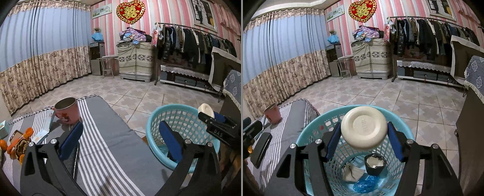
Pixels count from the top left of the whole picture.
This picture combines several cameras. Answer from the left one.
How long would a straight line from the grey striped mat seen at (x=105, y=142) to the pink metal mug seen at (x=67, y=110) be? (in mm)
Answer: Roughly 136 mm.
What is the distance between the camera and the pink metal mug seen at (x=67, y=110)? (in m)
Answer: Roughly 0.226 m.
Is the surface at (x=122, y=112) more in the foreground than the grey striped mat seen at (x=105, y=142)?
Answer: Nope.
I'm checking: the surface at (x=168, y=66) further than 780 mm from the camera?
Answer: Yep.
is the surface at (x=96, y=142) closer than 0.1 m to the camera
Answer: Nope.
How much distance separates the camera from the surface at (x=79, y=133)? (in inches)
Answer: Roughly 3.6 in.
